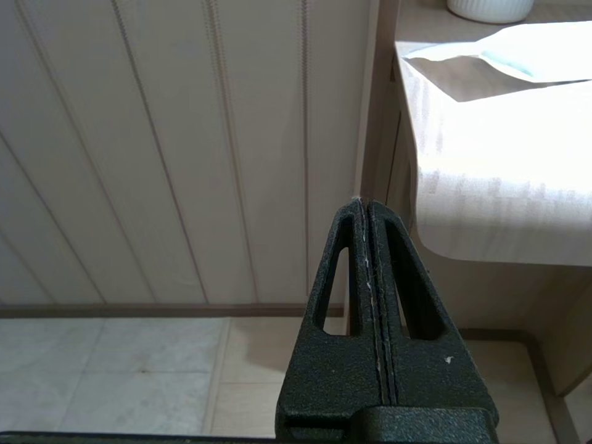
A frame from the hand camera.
Relative to the camera, the spot at (555,393) sits at a depth of 94 cm.
Depth comparison of the spot at (98,131) and the spot at (536,300): the farther is the spot at (536,300).
From the camera's viewpoint, the closer of the spot at (527,69) and the spot at (478,241) is the spot at (478,241).
The spot at (209,206) lies at a distance from the spot at (527,69) of about 64 cm.
For the spot at (83,335) versus the spot at (209,206), the deeper object is the spot at (83,335).
